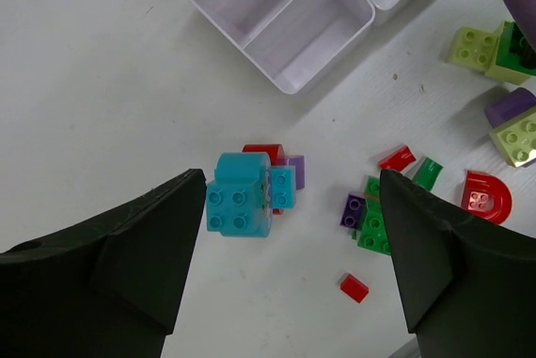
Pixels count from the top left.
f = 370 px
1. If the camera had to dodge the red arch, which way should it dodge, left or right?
Left.
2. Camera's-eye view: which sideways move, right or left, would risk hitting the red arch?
Right.
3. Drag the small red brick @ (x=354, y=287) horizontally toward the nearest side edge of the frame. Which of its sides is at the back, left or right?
Left.
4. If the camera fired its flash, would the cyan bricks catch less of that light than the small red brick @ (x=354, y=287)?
No.
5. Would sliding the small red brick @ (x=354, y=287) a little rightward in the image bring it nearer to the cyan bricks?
No.
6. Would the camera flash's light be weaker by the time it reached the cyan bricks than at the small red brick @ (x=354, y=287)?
No.
